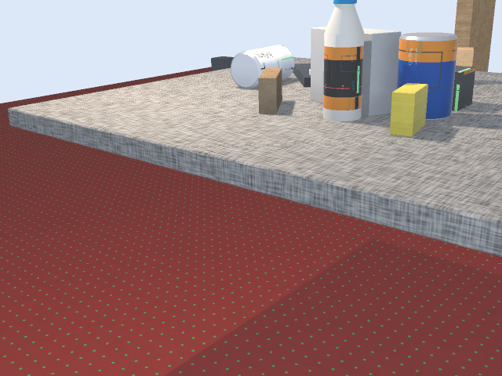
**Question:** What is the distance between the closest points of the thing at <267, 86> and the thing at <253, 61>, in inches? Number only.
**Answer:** 3.6

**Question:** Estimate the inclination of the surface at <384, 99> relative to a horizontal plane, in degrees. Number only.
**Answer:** 90

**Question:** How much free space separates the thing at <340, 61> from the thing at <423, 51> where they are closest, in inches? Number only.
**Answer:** 1.8

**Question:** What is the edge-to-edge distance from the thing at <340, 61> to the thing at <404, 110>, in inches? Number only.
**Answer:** 2.4

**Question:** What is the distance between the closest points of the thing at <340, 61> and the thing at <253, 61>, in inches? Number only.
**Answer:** 8.8

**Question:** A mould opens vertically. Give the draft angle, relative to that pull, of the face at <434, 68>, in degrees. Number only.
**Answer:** 0

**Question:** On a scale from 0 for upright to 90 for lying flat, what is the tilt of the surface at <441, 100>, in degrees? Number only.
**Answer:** 0

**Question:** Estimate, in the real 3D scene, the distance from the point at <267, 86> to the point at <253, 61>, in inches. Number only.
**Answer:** 7.8

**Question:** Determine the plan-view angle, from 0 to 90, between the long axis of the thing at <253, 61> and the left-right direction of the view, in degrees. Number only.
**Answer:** 55

